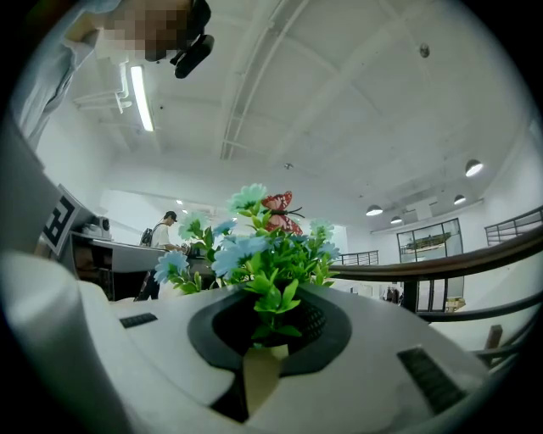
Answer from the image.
How far into the scene is the point at [165, 166], counting from the camera, in metres?
Answer:
2.54
How far into the scene is the point at [175, 148], counting from the camera, in metres?
Answer:
2.66
How far into the scene is the point at [201, 174], counting from the camera, in metres?
Answer:
2.89
